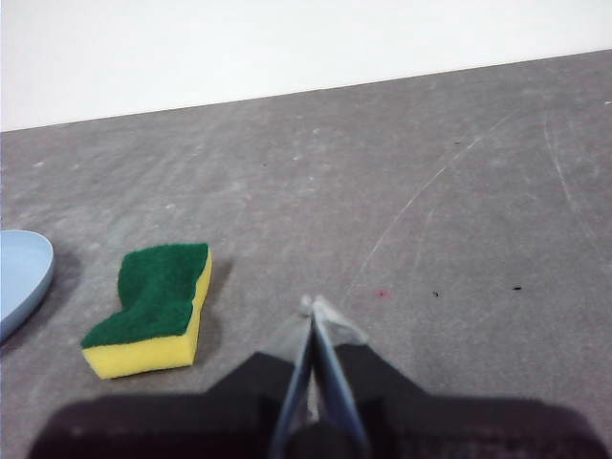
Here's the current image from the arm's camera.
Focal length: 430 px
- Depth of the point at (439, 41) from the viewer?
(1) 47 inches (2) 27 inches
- 2
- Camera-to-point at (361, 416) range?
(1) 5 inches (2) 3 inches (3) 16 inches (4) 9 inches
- 2
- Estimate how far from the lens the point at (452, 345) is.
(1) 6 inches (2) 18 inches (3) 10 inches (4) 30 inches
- 3
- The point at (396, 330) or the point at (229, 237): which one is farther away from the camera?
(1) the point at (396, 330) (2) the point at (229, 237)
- 2
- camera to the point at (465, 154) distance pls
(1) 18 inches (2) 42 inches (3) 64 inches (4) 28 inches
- 1
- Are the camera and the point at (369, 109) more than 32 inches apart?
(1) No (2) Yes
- 1
